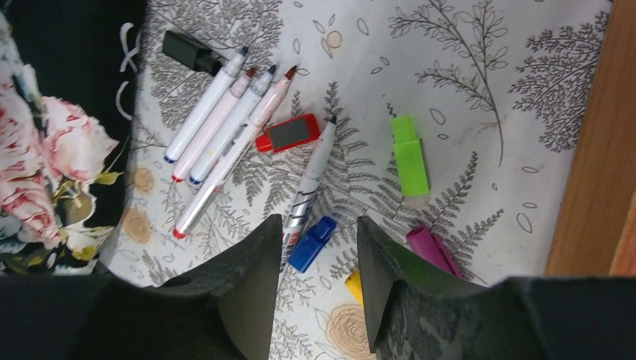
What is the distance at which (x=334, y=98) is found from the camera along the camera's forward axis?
0.516 feet

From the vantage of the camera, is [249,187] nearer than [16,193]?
Yes

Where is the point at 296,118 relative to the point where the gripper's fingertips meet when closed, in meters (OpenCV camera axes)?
(-0.011, -0.049, 0.005)

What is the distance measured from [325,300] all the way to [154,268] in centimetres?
13.7

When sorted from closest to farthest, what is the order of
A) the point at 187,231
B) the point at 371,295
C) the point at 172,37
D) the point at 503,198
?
1. the point at 371,295
2. the point at 503,198
3. the point at 172,37
4. the point at 187,231

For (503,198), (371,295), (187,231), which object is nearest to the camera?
(371,295)

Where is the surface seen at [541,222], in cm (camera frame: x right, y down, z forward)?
(9.4, 1.6, 13.8)

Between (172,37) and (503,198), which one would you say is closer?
(503,198)

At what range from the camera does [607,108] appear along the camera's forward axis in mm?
106

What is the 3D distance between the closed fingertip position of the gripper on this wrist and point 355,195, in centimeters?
2.7

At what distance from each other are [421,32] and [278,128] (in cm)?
7.6

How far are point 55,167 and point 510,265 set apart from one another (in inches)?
10.06

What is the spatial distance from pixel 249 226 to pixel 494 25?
159 mm

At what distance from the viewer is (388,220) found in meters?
0.16

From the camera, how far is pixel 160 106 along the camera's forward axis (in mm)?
199

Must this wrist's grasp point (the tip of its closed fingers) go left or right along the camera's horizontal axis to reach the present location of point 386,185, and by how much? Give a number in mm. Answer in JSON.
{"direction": "right", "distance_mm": 33}

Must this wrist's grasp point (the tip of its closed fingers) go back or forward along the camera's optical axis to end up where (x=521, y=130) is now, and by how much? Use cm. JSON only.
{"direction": "back", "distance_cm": 1.8}

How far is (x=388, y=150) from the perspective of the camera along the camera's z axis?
154 millimetres

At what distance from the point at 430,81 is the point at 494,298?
0.12m

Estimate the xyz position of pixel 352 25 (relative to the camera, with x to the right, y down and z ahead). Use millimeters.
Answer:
(14, -71, 145)

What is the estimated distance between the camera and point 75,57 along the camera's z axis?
17.1 cm

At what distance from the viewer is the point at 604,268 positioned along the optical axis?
0.10 metres

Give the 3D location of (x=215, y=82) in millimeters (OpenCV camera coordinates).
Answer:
(-55, -53, 170)

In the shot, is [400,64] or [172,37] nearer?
[400,64]

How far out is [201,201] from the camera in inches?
7.68

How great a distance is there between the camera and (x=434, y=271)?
84mm

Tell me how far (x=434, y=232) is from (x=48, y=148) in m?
0.23
